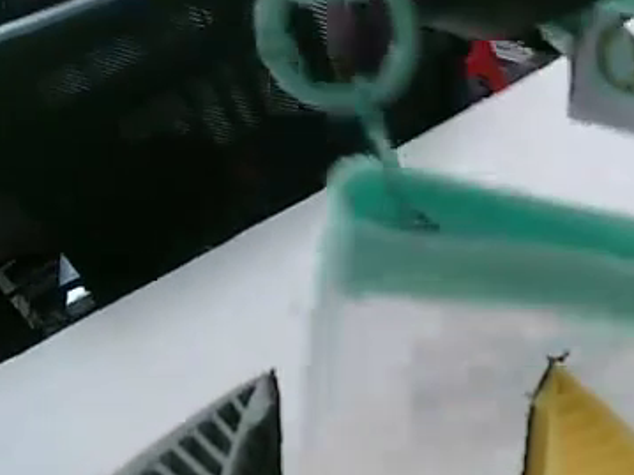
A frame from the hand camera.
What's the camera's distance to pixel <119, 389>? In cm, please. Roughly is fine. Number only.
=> 52
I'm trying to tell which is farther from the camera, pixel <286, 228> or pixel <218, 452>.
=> pixel <286, 228>
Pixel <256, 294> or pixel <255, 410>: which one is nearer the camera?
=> pixel <255, 410>
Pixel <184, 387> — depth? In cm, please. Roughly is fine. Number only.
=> 50
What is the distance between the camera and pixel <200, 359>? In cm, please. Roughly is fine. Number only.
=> 51
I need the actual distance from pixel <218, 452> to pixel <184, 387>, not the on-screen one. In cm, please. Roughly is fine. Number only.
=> 40
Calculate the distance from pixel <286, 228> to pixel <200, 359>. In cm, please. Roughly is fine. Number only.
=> 13
